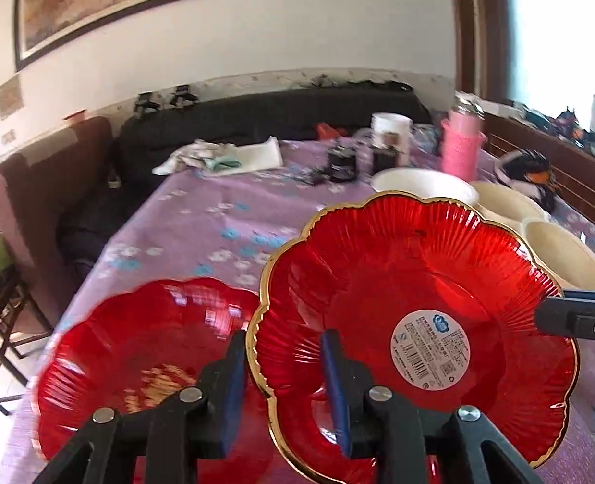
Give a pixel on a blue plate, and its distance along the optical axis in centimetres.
No blue plate in view, so I can't say.
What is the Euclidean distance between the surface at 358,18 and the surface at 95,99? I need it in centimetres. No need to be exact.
Approximately 175 centimeters.
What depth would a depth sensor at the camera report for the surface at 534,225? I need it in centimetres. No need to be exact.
30 centimeters or so.
